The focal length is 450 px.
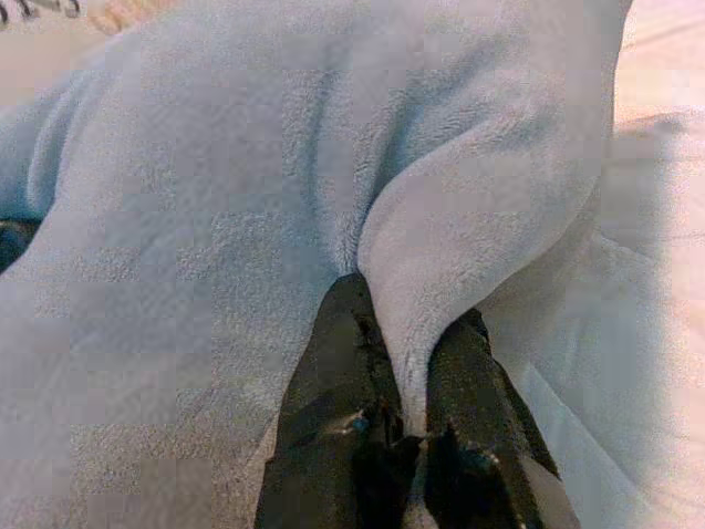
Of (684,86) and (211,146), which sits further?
(684,86)

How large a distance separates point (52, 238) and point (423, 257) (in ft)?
0.258

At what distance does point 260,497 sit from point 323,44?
0.290 feet

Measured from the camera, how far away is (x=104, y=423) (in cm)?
7.6

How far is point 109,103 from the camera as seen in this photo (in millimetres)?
100

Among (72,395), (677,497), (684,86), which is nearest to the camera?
(72,395)

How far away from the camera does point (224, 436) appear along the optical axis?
0.252 feet

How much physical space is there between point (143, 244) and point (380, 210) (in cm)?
4.8

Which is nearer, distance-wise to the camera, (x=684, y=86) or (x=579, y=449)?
(x=579, y=449)

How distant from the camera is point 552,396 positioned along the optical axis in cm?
20.0

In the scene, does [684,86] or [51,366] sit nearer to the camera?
[51,366]

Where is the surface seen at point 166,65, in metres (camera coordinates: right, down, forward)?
(-0.041, -0.044, 0.098)

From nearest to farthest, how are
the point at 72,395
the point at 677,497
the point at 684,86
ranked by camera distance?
the point at 72,395
the point at 677,497
the point at 684,86

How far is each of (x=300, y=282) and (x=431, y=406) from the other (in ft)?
0.137

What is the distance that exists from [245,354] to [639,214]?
0.834ft

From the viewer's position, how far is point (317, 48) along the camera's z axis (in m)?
0.098

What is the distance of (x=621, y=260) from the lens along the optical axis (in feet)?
0.773

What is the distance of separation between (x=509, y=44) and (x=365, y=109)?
0.034 metres

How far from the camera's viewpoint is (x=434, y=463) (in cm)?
6.1

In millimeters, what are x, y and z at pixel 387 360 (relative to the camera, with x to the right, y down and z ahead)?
(5, 14, 66)

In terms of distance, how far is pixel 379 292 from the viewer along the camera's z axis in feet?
0.256

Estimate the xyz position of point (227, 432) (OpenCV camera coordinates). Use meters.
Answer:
(-0.022, 0.029, 0.078)

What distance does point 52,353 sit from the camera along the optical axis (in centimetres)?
8.4
